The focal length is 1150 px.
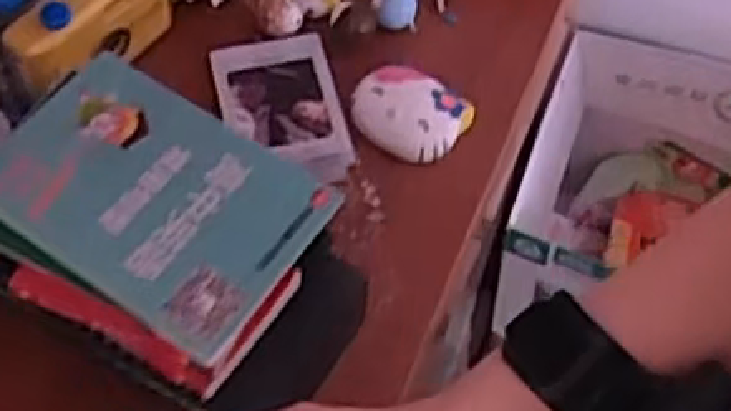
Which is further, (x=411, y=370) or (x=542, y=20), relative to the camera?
(x=542, y=20)

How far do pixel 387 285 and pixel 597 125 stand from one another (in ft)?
2.099

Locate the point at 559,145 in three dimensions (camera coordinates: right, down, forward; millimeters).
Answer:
(206, -65, 1215)

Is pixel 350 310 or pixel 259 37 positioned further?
pixel 259 37

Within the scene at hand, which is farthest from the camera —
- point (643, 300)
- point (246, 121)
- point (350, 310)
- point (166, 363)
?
point (246, 121)

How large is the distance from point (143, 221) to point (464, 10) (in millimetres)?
276

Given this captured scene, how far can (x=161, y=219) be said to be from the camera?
0.517 meters

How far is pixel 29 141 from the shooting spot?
54.1 cm

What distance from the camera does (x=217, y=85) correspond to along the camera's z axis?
0.670 meters

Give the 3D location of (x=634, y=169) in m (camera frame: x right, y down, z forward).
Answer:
(0.290, -0.039, 1.231)

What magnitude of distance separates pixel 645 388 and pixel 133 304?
0.214 m

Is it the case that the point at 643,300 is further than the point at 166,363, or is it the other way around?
the point at 166,363

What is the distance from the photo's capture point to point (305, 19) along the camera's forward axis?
68.3cm

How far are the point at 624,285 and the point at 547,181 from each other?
0.810m

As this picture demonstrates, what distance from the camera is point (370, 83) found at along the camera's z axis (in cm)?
65.4

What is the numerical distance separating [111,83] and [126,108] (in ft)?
0.048

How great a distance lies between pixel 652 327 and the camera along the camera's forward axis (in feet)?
1.459

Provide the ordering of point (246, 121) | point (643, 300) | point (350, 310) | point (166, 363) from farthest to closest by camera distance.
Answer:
point (246, 121) > point (350, 310) > point (166, 363) > point (643, 300)

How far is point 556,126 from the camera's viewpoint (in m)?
1.191

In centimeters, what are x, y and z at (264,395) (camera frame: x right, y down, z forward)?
(-5.2, 9.8, 60.9)

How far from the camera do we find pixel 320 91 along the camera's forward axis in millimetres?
664

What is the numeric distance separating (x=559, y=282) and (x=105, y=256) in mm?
579

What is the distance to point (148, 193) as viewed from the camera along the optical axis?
528 mm
